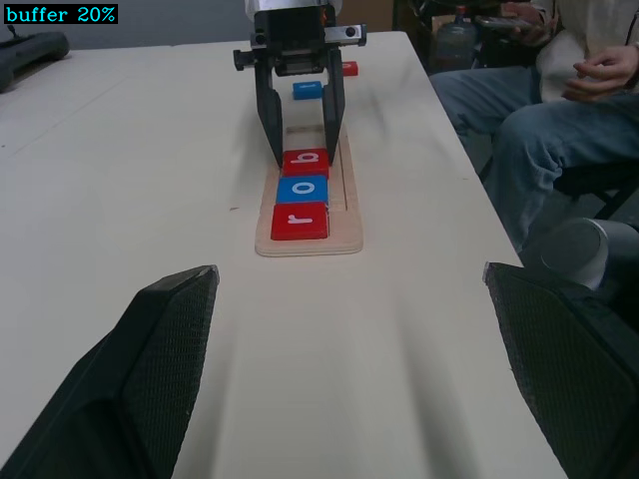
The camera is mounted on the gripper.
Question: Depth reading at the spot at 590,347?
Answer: 6.5 centimetres

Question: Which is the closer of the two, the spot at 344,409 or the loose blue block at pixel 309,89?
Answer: the spot at 344,409

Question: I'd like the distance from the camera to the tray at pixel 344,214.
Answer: 24.2 centimetres

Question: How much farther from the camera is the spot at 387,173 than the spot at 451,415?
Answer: 13.9 centimetres

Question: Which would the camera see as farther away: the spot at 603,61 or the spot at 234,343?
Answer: the spot at 603,61

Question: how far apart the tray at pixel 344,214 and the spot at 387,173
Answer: 6.3 centimetres

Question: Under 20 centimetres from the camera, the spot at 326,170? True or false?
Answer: false

